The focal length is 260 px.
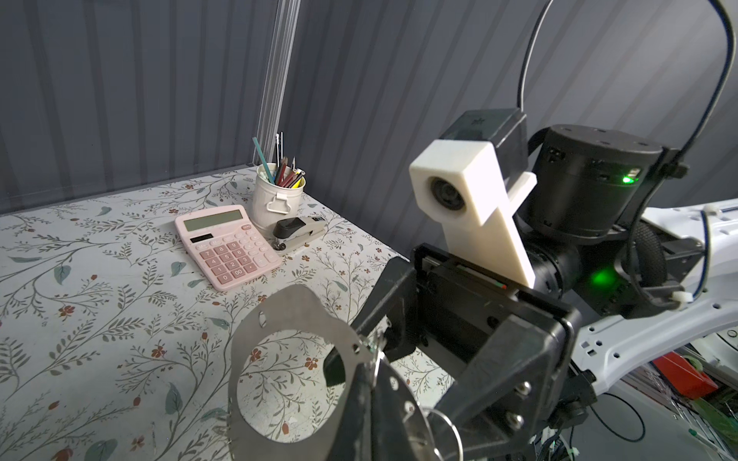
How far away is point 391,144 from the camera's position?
0.646 m

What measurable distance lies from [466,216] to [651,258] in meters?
0.213

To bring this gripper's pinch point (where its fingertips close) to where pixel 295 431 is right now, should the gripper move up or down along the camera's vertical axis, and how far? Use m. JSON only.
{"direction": "down", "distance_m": 0.164}

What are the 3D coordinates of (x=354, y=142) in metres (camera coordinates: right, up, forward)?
(-0.038, 0.216, 0.681)

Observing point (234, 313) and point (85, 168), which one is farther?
point (85, 168)

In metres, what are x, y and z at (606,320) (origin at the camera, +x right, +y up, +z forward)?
(0.310, -0.110, 0.338)

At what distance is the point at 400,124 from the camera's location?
0.621 m

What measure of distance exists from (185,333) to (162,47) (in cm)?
45.8

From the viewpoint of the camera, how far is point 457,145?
0.366ft

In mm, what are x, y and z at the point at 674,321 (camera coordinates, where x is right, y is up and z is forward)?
(360, -101, 306)

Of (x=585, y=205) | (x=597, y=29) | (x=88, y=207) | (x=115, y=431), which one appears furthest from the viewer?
(x=597, y=29)

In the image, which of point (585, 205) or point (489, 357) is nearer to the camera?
point (489, 357)

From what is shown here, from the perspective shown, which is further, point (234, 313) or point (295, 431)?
point (234, 313)

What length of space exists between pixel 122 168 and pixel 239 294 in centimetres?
34.2

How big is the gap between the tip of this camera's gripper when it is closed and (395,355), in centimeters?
9.2

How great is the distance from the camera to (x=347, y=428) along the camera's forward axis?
0.212 ft

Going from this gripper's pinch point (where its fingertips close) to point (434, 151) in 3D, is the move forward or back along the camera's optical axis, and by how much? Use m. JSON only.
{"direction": "forward", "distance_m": 0.025}

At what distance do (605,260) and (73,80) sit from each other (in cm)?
67.5

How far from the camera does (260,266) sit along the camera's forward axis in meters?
0.443

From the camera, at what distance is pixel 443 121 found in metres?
0.583

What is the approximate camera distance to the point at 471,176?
10.3cm

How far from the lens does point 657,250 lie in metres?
0.216

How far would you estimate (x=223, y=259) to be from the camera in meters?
0.419

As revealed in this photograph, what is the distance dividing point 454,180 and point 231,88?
678 millimetres

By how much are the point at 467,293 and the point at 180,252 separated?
457mm

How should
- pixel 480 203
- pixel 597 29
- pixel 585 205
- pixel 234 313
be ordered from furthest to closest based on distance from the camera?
pixel 597 29
pixel 234 313
pixel 585 205
pixel 480 203

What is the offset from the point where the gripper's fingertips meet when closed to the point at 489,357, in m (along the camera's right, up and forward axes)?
(0.054, -0.002, 0.020)
